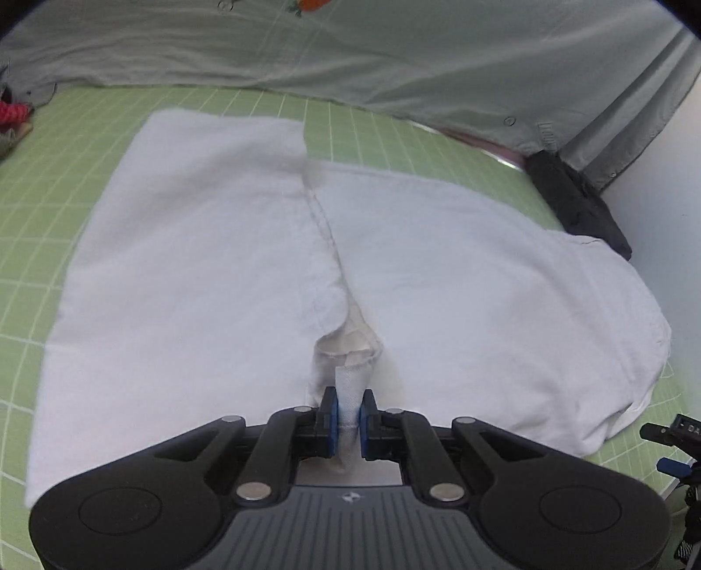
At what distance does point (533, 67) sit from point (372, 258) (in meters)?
0.557

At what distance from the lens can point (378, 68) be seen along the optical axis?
0.457 m

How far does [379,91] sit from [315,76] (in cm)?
11.8

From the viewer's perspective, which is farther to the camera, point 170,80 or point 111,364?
point 170,80

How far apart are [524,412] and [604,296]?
264mm

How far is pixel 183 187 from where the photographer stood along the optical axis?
0.685ft

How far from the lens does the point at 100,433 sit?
0.122 metres

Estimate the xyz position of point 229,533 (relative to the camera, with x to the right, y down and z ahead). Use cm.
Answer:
(-2.2, 3.9, 4.4)

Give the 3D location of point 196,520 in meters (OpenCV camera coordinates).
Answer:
(-0.029, 0.038, 0.046)

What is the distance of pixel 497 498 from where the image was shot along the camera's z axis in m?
0.053

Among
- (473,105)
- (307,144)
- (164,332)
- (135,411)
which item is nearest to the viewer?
(135,411)

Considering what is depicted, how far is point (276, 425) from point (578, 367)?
0.289 m

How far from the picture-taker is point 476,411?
19.8cm

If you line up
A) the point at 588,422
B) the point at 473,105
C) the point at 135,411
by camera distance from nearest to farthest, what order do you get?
the point at 135,411 → the point at 588,422 → the point at 473,105

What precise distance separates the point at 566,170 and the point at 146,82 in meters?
0.829

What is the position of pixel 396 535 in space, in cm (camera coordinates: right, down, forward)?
(0.7, 3.8, 4.7)

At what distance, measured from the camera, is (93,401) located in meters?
0.129

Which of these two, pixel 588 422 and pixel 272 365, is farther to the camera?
pixel 588 422

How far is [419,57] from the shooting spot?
437 millimetres

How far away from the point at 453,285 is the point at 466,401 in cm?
10.1

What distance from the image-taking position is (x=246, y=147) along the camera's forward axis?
236 millimetres

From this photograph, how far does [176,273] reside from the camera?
18.6 cm

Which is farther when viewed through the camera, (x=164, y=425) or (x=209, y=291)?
(x=209, y=291)
